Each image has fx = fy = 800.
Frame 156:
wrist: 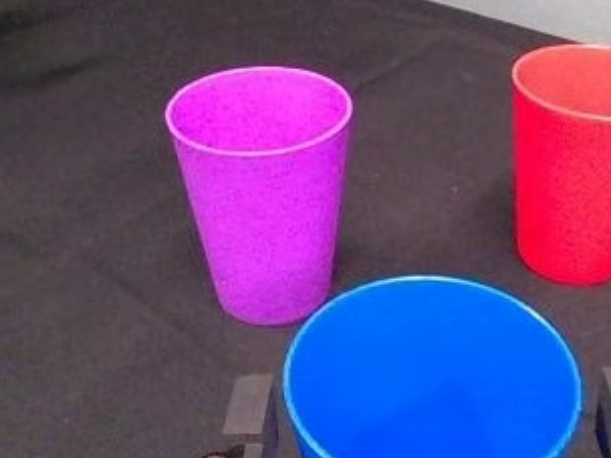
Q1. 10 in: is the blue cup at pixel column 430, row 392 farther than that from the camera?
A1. Nope.

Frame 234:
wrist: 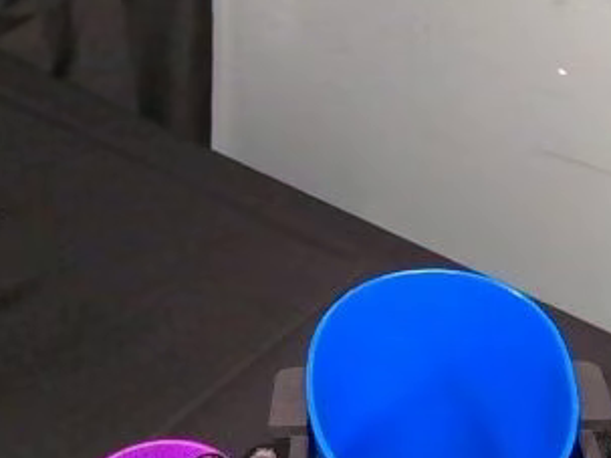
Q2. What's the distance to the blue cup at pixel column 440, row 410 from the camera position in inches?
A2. 7.8 in.

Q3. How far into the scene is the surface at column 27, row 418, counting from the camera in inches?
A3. 16.9 in.

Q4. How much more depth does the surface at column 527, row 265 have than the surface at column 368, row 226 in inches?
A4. 11.0 in.

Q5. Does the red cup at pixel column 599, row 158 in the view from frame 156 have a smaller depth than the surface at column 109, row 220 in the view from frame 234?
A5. Yep.

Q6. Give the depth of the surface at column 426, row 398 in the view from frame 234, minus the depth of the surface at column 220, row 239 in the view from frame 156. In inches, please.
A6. -3.2 in.

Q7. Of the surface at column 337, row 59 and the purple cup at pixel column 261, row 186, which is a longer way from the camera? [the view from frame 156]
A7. The surface at column 337, row 59.

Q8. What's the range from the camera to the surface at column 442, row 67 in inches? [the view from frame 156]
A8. 18.8 in.

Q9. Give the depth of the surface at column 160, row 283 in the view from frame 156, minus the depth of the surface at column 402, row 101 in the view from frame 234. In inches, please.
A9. -21.6 in.

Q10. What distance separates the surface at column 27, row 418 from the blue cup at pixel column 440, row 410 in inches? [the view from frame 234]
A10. 11.5 in.

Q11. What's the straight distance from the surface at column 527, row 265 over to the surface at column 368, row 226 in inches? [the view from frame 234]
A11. 13.6 in.

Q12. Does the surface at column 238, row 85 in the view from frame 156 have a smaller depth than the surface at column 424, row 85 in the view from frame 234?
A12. Yep.

